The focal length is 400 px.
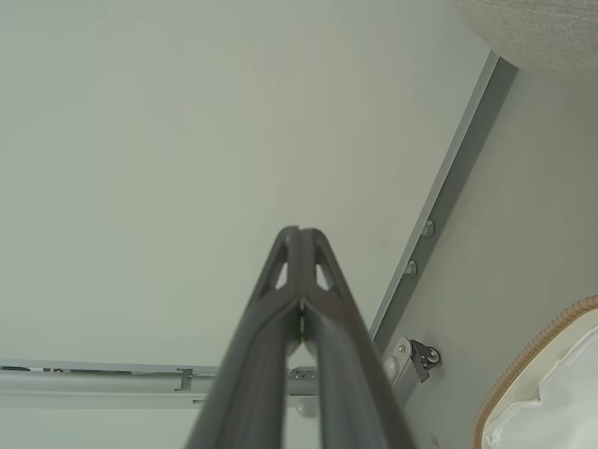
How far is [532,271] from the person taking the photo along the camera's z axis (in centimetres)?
60.3

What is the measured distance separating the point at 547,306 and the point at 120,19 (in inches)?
28.80

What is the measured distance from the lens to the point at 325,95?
62.6cm

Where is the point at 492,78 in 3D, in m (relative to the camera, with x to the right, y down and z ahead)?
(0.339, -0.254, 0.677)

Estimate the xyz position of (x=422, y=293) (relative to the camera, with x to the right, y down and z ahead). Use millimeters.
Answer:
(273, 151, 881)

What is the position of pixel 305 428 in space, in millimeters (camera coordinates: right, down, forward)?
(13, 413, 810)

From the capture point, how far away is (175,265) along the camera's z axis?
2.467 ft

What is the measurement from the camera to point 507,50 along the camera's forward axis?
30.0 centimetres

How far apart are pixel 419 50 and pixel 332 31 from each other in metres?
0.145

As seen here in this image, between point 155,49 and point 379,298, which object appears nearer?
point 155,49

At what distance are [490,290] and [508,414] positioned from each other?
263 mm

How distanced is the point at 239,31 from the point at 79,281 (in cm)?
53.3

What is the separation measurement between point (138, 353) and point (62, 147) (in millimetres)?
476

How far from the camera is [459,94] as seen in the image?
2.161 feet

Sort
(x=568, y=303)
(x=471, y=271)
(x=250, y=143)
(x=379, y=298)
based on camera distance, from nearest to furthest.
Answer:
(x=568, y=303) → (x=250, y=143) → (x=471, y=271) → (x=379, y=298)

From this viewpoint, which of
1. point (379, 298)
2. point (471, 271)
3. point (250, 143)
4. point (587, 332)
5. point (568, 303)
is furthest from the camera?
point (379, 298)

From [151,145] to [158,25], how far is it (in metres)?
0.182

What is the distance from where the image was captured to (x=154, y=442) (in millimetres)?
711

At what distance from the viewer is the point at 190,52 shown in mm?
561

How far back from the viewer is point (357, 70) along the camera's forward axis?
61.2 centimetres

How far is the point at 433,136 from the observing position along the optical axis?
69.5cm

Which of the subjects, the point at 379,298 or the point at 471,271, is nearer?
the point at 471,271
